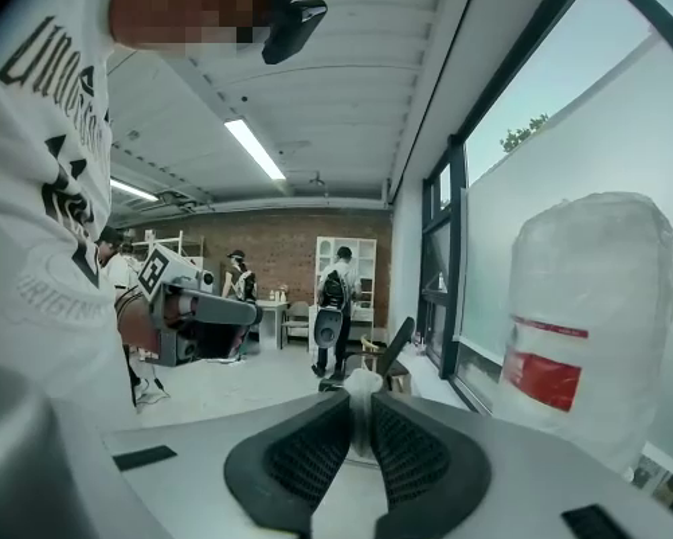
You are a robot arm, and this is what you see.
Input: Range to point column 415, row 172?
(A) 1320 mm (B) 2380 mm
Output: (B)
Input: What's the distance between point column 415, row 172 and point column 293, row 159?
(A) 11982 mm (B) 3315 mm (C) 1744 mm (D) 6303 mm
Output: (C)
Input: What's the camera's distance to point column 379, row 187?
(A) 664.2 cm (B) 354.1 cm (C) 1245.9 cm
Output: (B)
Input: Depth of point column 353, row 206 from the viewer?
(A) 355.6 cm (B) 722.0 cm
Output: (A)
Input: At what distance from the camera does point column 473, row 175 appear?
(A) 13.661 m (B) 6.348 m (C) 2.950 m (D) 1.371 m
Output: (D)
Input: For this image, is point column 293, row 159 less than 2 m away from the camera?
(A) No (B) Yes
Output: (A)
